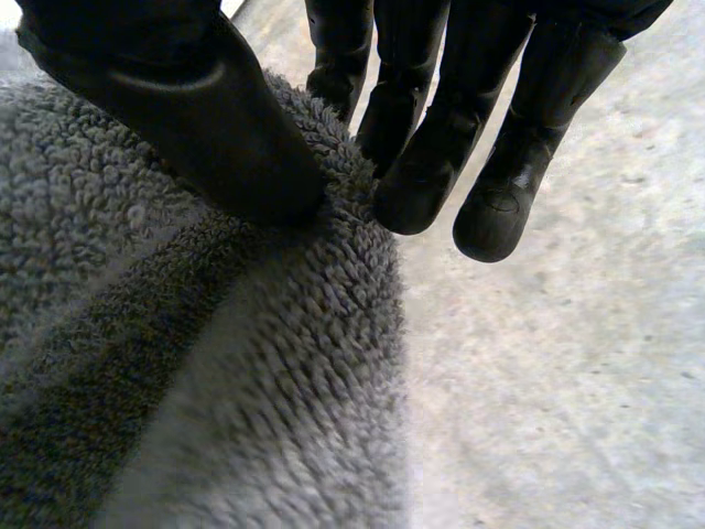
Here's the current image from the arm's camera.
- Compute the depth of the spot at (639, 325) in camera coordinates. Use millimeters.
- 546 millimetres.
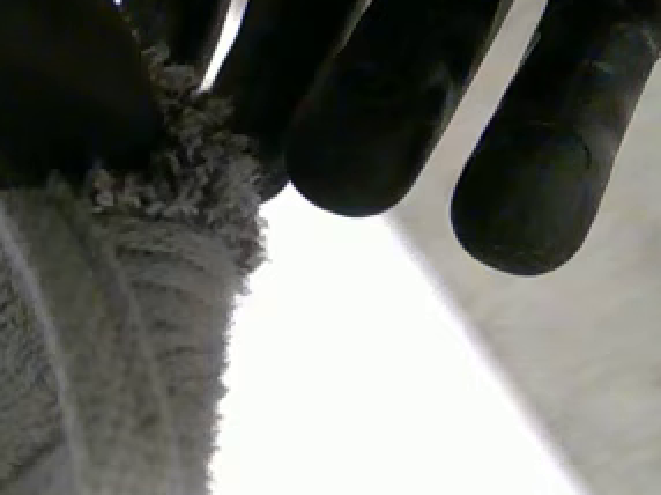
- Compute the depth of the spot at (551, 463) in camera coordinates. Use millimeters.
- 715 millimetres.
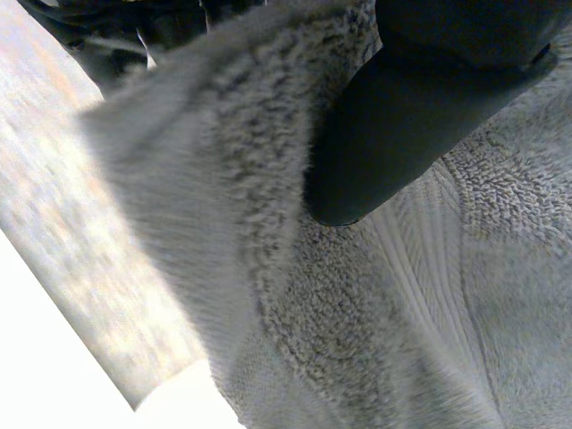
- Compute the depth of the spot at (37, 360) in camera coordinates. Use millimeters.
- 598 millimetres.
